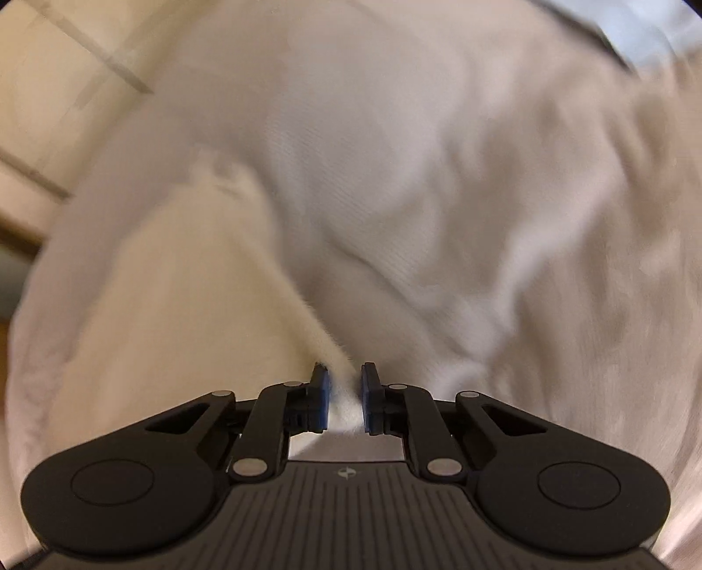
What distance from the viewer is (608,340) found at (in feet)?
0.369

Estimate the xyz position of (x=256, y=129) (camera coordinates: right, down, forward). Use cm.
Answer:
(-8.2, -15.2, 26.1)

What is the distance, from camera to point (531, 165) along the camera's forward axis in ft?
0.506

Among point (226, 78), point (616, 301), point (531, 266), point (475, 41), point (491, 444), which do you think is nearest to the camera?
point (491, 444)

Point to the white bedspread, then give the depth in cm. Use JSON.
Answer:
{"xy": [438, 197], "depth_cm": 18.5}

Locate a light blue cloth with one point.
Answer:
(632, 44)

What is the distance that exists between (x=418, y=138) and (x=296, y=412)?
0.598ft

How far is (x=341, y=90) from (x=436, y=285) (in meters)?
0.165

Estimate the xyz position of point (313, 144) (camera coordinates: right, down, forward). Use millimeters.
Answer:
(-26, -114, 226)

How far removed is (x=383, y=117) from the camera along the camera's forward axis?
0.667ft

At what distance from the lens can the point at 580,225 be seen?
0.434 ft

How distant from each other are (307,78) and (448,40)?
11.8 cm

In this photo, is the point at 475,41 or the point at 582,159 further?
the point at 475,41

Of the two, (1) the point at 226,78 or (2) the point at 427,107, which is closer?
(2) the point at 427,107

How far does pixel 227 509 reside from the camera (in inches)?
1.78

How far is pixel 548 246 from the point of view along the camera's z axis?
0.139 meters

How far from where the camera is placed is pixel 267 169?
0.810ft

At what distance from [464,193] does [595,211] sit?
77mm

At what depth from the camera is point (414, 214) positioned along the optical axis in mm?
188
